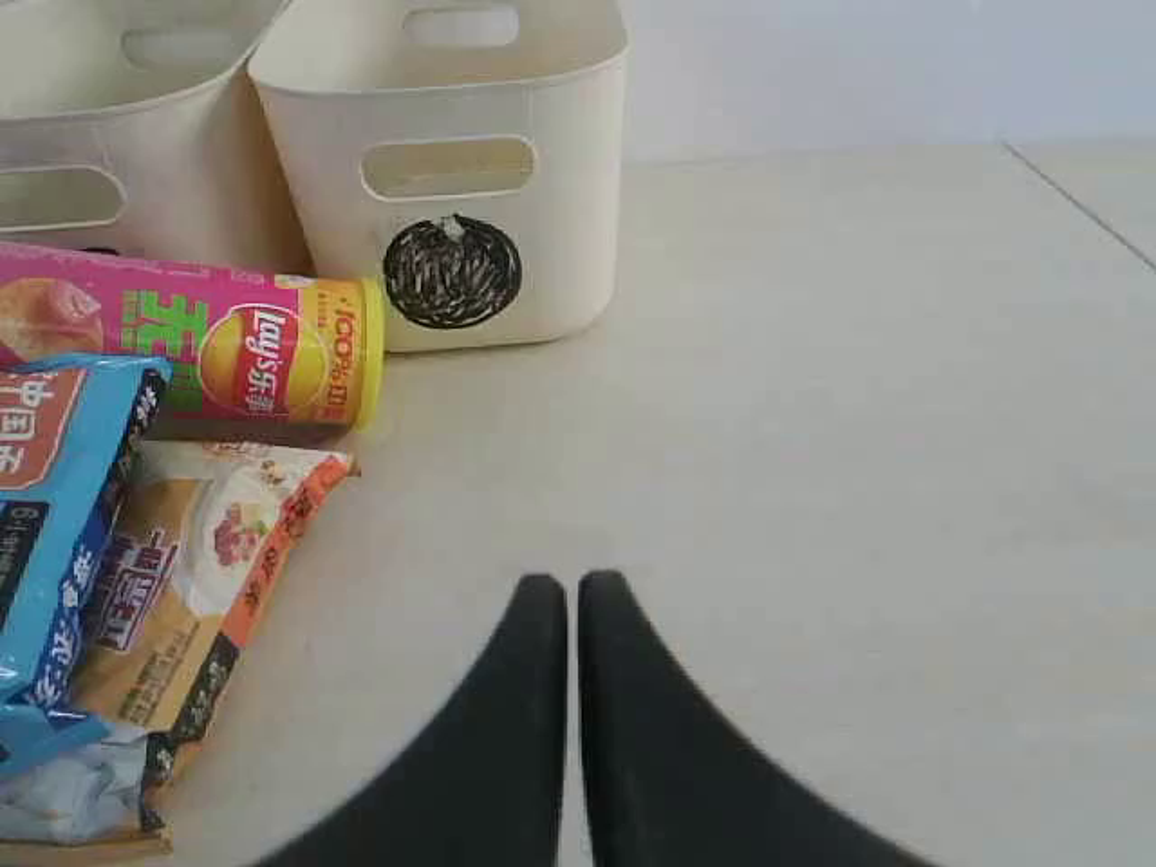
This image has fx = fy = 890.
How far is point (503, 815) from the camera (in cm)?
6.5
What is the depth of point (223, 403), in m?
0.379
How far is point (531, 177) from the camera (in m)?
0.410
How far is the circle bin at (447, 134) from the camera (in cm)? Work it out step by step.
Actual span ≈ 15.7 cm
Edges: (288, 176), (618, 176)
Apparent span = 618 - 288 = 330 px
Distance from the camera = focal length × actual span / apparent span = 890 × 15.7 / 330 = 42.3 cm
